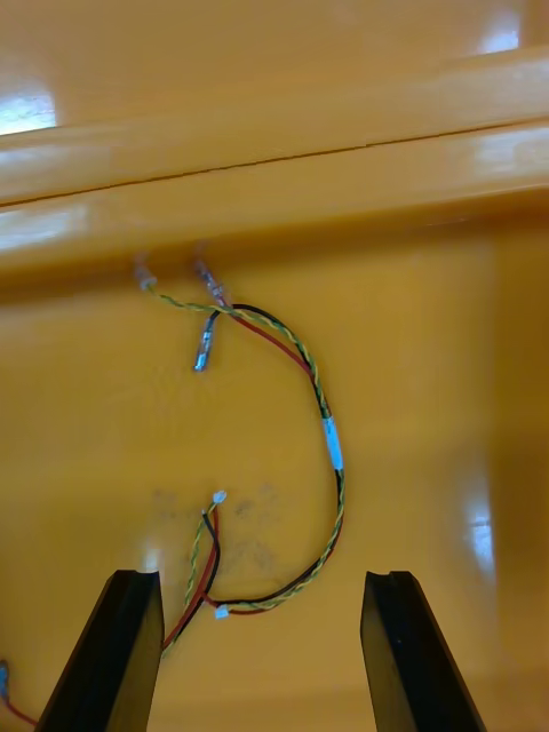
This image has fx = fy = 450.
Please report the distance between the lens and point column 180, row 86.
15.9 cm

depth of point column 515, row 158
10.5 cm

Does the gap between the lens and point column 38, row 472 exceed 9 cm?
Yep

Can you tell me whether point column 71, row 121 or point column 200, row 721 is closer to the camera?
Point column 71, row 121

How far into the scene is point column 74, row 458, counting from the camera?
19.6 cm

